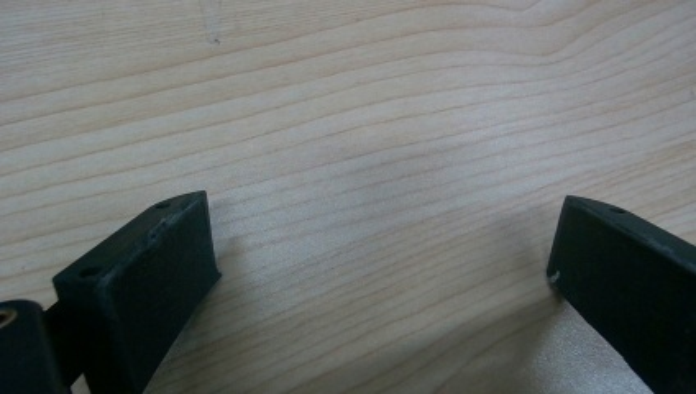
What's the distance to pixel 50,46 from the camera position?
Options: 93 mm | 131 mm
131 mm
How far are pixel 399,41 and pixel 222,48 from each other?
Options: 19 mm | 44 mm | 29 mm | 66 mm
66 mm
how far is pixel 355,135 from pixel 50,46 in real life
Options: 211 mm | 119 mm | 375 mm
119 mm
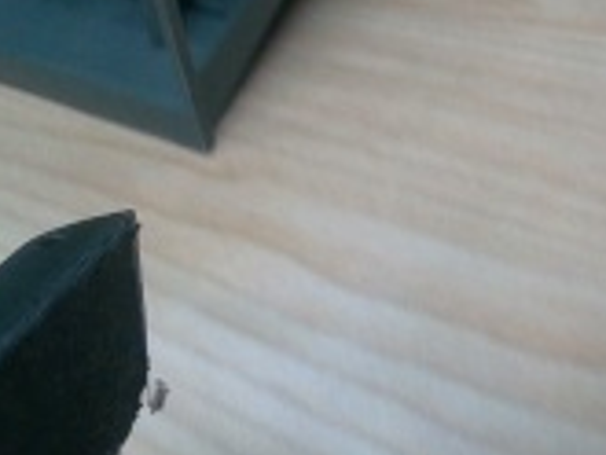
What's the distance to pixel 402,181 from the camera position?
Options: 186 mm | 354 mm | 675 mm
186 mm
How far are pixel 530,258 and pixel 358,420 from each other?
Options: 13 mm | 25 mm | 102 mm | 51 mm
51 mm
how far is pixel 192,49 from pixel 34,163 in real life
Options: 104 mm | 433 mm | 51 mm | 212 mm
51 mm
